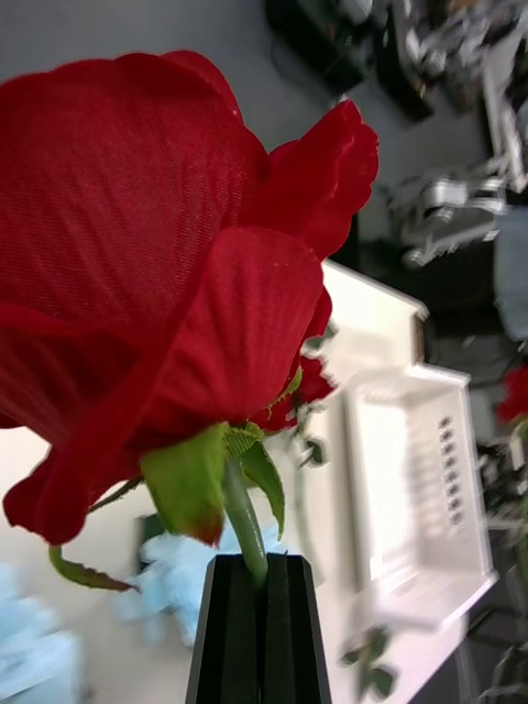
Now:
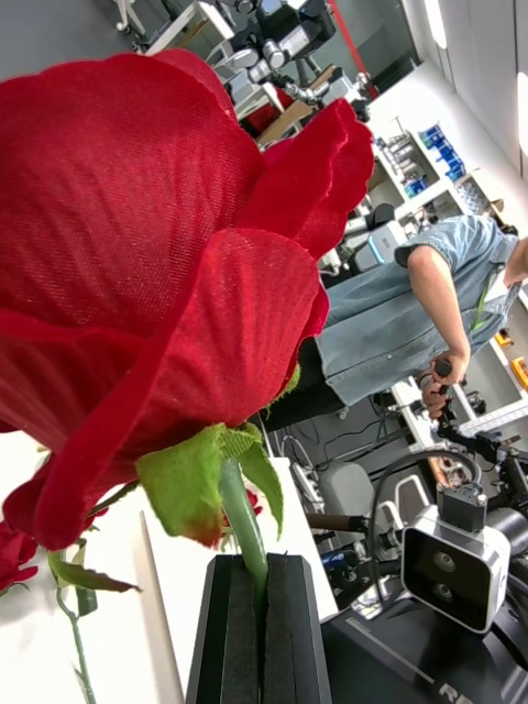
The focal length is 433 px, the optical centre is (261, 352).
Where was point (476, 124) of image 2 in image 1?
out of view
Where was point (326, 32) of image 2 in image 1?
out of view
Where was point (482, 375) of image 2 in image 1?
out of view
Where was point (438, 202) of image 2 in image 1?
out of view
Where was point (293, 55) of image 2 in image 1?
out of view
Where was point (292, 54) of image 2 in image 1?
out of view
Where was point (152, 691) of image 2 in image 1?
[335, 532]
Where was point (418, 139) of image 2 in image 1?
out of view
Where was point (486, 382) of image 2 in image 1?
out of view
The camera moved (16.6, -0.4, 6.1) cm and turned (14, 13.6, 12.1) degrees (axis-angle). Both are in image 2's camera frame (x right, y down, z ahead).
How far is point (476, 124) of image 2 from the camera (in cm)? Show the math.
In image 1: out of view, so can't triangulate
Estimated depth ≈ 519.7 cm
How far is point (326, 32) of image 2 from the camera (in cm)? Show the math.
In image 1: out of view, so can't triangulate
Estimated depth ≈ 201.4 cm
